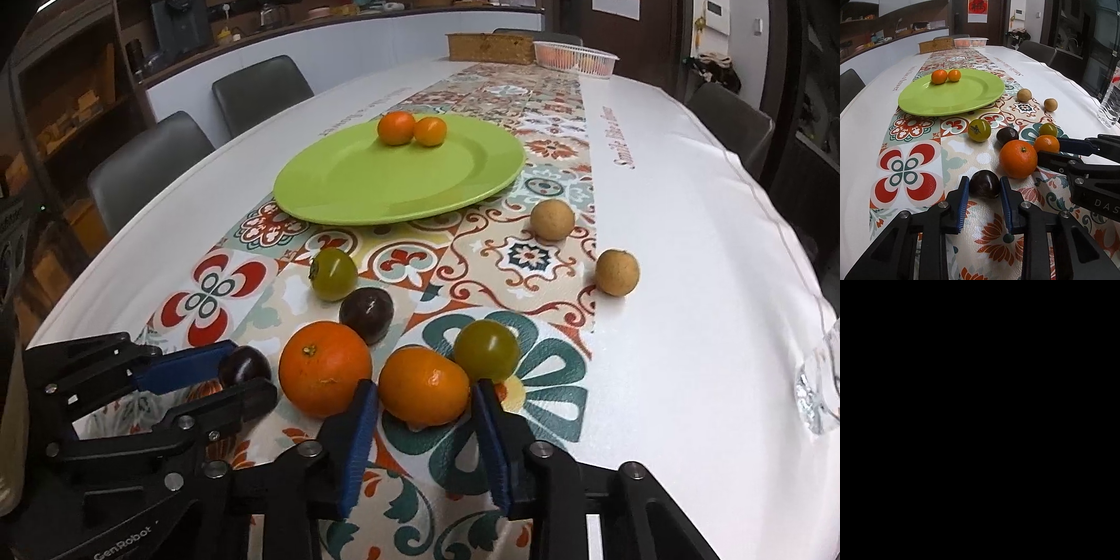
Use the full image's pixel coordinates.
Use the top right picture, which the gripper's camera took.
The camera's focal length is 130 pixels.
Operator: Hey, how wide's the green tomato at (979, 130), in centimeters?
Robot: ~2.9 cm
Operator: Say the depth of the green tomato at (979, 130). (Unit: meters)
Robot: ~0.154 m
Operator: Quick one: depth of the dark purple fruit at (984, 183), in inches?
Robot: ~4.2 in
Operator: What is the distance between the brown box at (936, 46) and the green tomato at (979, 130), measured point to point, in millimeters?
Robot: ~960 mm
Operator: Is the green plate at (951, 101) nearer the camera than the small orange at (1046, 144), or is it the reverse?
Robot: The small orange
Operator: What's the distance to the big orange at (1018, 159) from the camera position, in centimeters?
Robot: ~11.9 cm
